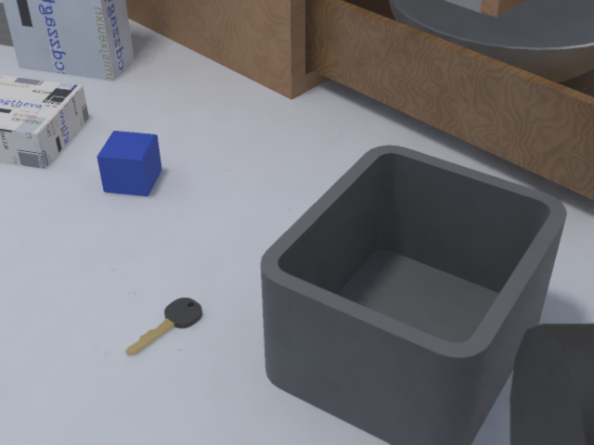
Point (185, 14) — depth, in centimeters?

67.6

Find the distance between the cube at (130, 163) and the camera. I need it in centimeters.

51.5

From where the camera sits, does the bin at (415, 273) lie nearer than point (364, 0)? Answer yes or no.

yes

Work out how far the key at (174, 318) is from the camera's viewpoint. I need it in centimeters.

43.9

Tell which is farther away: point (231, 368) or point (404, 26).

point (404, 26)

